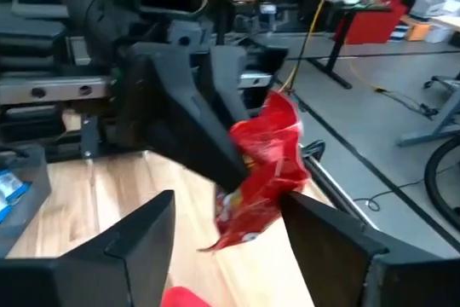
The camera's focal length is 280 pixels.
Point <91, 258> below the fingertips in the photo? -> yes
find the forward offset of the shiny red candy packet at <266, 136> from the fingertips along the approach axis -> about 14 millimeters
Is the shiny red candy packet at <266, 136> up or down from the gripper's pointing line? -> up
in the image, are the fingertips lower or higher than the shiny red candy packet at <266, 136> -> lower
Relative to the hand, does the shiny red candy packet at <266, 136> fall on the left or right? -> right
